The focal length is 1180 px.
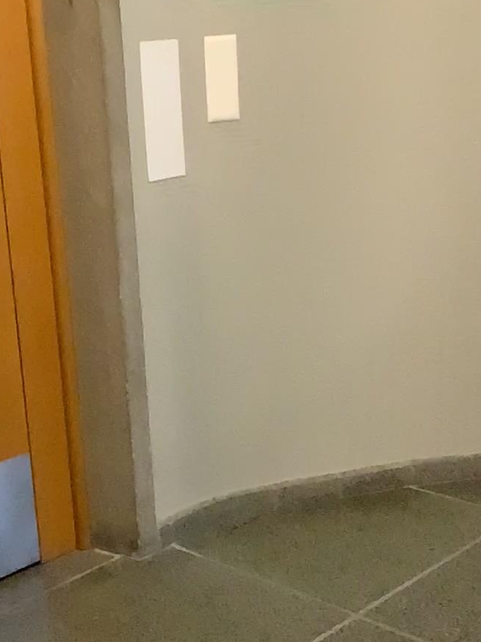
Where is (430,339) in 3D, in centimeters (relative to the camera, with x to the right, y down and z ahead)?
(55, 6, 345)

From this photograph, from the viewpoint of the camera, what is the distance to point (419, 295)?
3404mm

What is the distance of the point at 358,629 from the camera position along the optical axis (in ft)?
8.82

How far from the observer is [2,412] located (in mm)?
2970

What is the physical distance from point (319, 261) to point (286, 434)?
0.50 meters

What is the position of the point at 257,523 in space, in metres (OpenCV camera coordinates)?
(0.05, 0.56, 3.26)

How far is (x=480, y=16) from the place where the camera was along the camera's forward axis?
128 inches

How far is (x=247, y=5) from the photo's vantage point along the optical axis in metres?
3.05

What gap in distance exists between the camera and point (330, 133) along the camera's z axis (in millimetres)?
3214

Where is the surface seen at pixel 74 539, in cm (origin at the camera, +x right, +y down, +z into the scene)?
(-44, 58, 307)

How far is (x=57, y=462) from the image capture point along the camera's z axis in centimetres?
303

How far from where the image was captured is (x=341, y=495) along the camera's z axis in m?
3.40

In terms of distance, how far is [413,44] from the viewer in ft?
10.6
